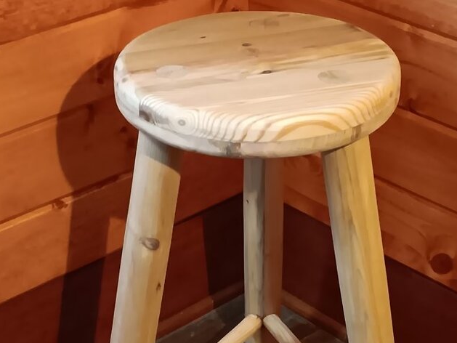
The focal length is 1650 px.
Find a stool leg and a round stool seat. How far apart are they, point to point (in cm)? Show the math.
Stool leg: pixel (368, 328), depth ≈ 195.0 cm
Round stool seat: pixel (256, 83), depth ≈ 183.6 cm
Offset across the image ≈ 30.7 cm
Depth offset = 195.0 − 183.6 = 11.4 cm
Total distance = √(offset across the image² + depth offset²) = √(30.7² + 11.4²) = 32.7 cm
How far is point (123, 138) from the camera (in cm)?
218.7
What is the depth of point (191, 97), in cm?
180.4
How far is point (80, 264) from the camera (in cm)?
223.0
